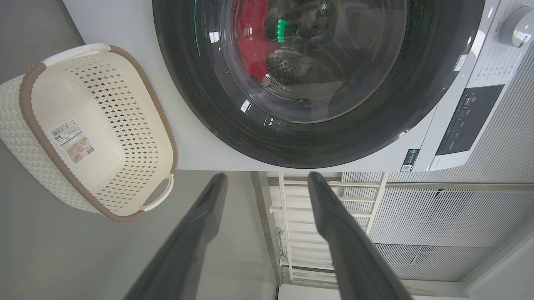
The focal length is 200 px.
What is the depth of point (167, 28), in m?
0.328
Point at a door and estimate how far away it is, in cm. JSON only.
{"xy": [291, 141], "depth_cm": 43.0}
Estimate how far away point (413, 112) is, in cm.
35.0
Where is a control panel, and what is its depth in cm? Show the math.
Position in the image: (467, 121)
Edge pixels: (449, 153), (484, 86)
Span in the image = sqrt((484 - 449)**2 + (153 - 86)**2) = 76 px
Physical span ~ 14.5 cm
Distance from the camera = focal length * physical span / span in the image = 200 * 14.5 / 76 = 38.2 cm
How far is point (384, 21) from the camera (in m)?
0.335
